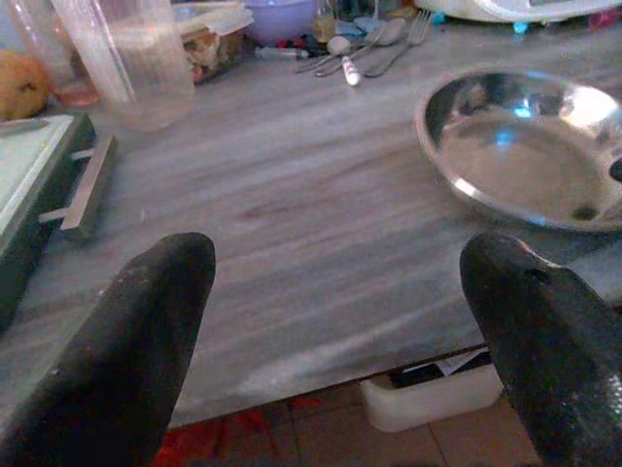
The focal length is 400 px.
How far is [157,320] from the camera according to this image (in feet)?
0.226

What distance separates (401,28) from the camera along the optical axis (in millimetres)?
518

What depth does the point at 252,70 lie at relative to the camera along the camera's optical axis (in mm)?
466

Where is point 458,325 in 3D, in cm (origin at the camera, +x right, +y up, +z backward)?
(6.1, -3.9, -16.7)

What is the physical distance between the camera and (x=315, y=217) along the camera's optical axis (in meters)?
0.232

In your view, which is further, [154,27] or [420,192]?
[154,27]

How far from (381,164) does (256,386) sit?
170mm

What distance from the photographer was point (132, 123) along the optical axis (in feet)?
1.175

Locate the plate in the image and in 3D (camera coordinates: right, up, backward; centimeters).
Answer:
[525,157], at (13.5, 4.9, -25.3)

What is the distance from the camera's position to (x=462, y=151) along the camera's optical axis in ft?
0.856

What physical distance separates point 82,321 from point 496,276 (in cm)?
7.9

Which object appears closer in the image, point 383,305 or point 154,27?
point 383,305

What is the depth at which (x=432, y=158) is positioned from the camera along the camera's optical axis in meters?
0.212

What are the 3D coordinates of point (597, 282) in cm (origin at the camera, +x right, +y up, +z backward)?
(12.6, -2.2, -17.6)

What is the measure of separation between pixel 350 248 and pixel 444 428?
74.1cm

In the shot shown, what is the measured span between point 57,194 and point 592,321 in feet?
0.997

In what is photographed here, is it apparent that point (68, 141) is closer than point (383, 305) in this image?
No

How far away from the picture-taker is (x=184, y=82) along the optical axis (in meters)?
0.374
